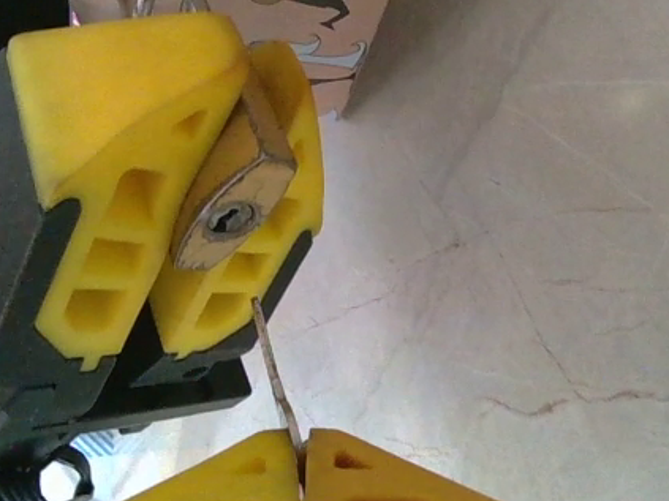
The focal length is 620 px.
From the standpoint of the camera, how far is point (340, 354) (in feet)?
0.82

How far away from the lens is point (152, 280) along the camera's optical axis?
4.41 inches

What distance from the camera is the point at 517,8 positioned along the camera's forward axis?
170 millimetres

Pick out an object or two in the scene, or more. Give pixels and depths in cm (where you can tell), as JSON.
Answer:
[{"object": "padlock", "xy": [239, 190], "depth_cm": 10.0}, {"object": "key", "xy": [275, 381]}, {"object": "keyhole", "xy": [223, 220], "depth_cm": 10.5}]

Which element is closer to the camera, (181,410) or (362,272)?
(181,410)

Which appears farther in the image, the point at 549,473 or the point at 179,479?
the point at 549,473

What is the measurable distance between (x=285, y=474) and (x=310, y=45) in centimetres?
14.6

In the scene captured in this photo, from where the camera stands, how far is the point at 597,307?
0.14 m

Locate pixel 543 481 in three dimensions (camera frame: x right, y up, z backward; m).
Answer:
(0.051, -0.057, -0.157)

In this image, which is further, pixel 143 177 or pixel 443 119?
pixel 443 119

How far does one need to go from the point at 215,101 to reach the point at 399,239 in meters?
0.13

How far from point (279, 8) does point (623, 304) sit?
0.11 meters

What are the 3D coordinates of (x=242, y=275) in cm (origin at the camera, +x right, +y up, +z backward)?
(-1.9, -0.5, -12.8)

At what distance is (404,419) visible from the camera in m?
0.21

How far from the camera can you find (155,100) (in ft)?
0.30

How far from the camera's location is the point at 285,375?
0.29 metres

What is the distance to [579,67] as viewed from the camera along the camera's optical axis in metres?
0.15

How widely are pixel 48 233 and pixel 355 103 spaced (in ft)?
0.57
